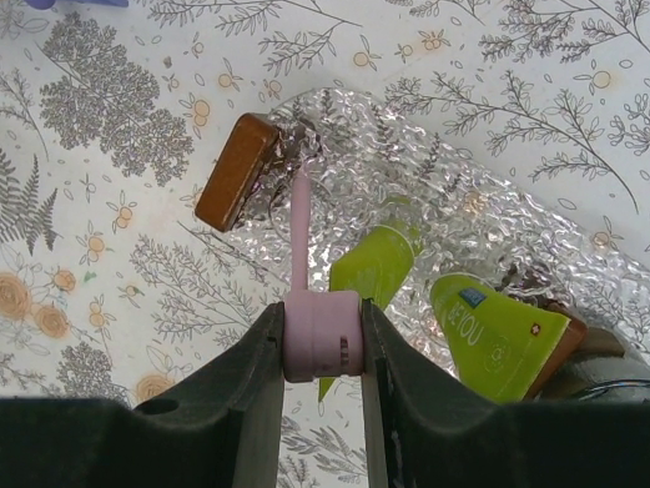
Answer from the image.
Of point column 624, row 262 and point column 102, row 81, which has the smaller depth? -> point column 624, row 262
Give me the depth of point column 129, row 39. Answer in metres. Digits only. -> 0.323
Depth reading at point column 343, row 149 (metres)? Digits only. -> 0.304
dist point column 343, row 149 to point column 102, row 81 (metres)? Digits only. -> 0.173
For this image, determine the depth of point column 414, row 321. Answer in metres. Digits only. -> 0.320
How far does the camera sit from point column 483, row 248 (metres)? Digits only. -> 0.298
